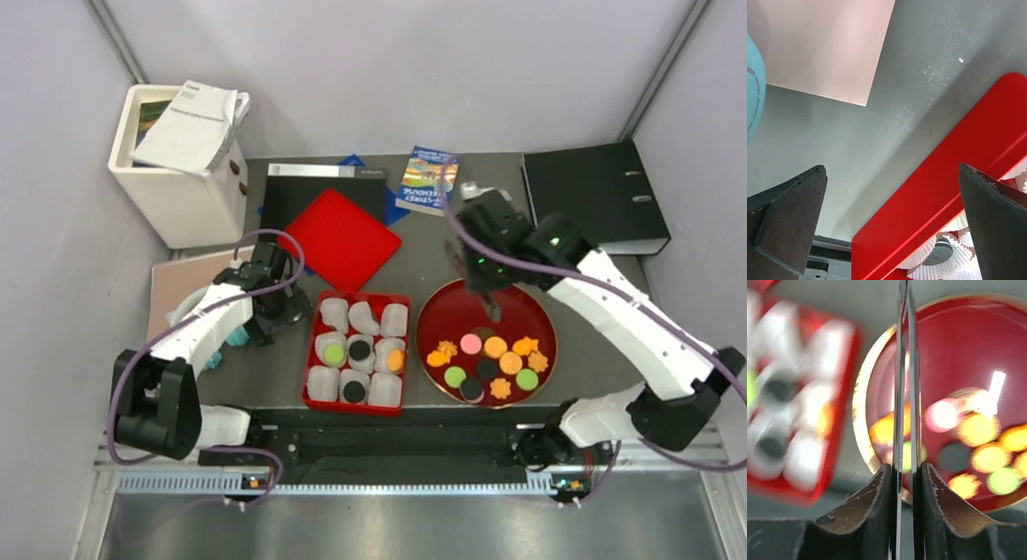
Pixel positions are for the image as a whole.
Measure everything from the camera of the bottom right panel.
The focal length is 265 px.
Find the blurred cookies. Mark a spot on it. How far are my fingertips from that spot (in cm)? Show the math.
Where the fingertips would meet: at (908, 468), depth ≈ 14.9 cm
Blurred cookies: at (978, 429), depth ≈ 36.9 cm
Ahead = object depth − fingertip depth = 36.9 − 14.9 = 22.0 cm
Right of the fingertips ≈ 9.3 cm
Down from the fingertips ≈ -2.6 cm
Distance = √(ahead² + right² + down²) = √(22.0² + 9.3² + (-2.6)²) = 24.0 cm
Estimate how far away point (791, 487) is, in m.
0.399
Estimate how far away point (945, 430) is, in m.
0.385
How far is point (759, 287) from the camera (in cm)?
35.4
